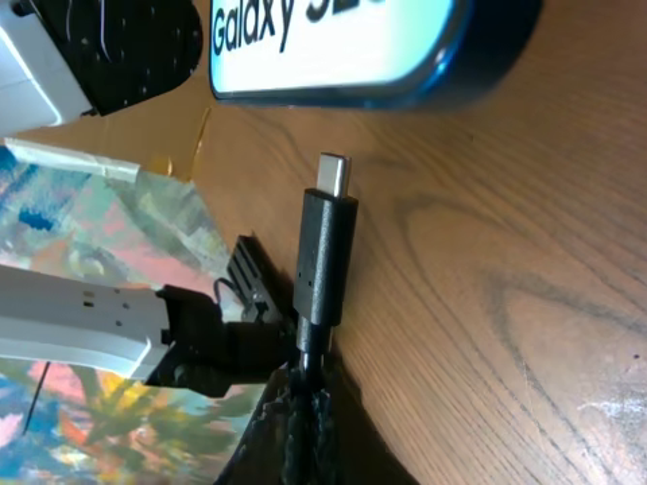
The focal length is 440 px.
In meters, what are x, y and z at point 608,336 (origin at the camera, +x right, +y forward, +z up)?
(0.152, 0.243, -0.050)

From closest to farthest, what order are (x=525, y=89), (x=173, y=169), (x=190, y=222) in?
(x=525, y=89) → (x=173, y=169) → (x=190, y=222)

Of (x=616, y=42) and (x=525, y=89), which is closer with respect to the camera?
(x=616, y=42)

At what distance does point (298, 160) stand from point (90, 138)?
0.501m

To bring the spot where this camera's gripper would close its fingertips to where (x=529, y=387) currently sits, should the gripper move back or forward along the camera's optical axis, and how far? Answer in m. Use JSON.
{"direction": "forward", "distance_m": 0.179}

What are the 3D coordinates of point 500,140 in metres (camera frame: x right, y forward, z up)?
(0.124, 0.314, 0.071)

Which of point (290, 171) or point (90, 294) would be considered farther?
point (290, 171)

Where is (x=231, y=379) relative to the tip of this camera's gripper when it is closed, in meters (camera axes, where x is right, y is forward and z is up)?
(-0.080, 0.308, -0.093)

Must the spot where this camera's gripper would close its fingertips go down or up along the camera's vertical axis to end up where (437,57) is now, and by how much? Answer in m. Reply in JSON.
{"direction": "up", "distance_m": 0.049}

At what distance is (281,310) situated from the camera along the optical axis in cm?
48.4

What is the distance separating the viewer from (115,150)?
83.5 centimetres

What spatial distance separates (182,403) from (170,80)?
1.284 metres

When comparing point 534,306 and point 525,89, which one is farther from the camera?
point 525,89

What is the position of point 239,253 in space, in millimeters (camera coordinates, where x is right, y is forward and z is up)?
(-117, 597, -16)

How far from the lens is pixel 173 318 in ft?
1.236

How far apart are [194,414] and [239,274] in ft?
3.135

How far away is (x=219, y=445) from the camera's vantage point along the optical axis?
146.6 centimetres

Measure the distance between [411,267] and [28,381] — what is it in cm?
108.5

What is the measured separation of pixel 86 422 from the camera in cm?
117.0

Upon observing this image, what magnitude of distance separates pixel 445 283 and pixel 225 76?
11.19 inches

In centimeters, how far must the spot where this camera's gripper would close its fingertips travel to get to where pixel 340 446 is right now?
3.4

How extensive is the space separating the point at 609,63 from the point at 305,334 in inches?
10.79

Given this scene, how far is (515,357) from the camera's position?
11.16 inches

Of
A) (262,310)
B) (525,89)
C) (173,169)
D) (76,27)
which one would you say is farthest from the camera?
(173,169)

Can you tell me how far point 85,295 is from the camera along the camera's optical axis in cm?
33.1

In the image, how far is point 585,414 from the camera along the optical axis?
0.809 ft

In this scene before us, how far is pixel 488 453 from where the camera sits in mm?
289
